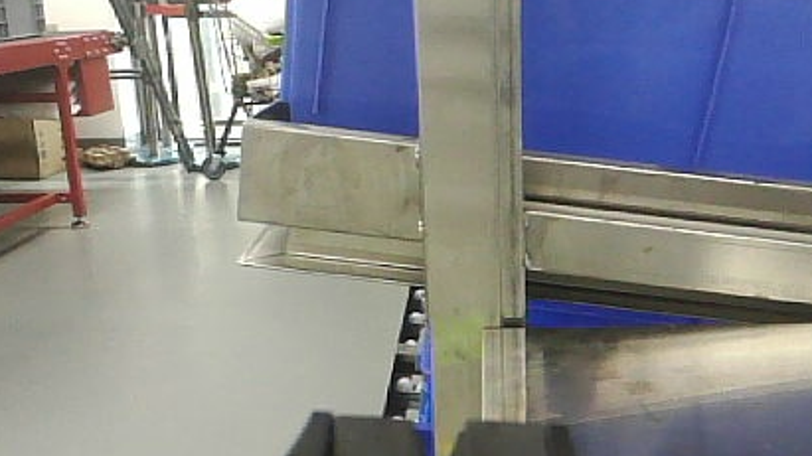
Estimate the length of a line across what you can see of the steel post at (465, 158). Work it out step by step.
Real size ≈ 6.3 cm
Edge pixels: (418, 159), (521, 158)
Size in the image = √((521 - 418)² + (159 - 158)²) = 103 px
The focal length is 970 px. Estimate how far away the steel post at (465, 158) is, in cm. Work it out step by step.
Distance from the camera = focal length × real size / size in the image = 970 × 6.3 / 103 = 59.3 cm
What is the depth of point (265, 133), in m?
0.606
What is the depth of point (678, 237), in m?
0.591
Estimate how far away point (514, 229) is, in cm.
59.4
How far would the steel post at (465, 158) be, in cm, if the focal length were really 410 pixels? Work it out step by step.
Distance from the camera = focal length × real size / size in the image = 410 × 6.3 / 103 = 25.1 cm
